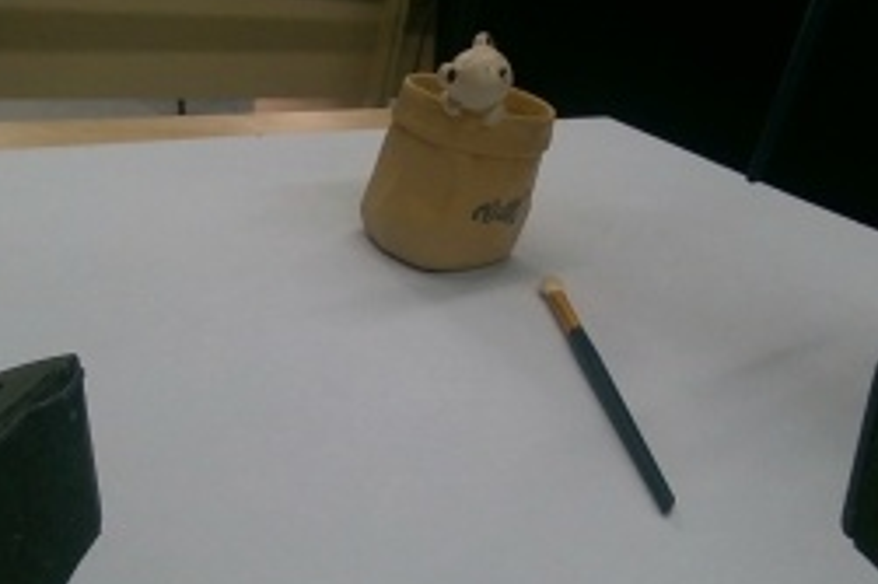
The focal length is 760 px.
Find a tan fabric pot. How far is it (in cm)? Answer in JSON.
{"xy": [445, 204], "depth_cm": 34.7}
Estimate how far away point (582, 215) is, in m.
0.482
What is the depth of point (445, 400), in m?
0.280
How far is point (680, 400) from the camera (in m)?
0.314
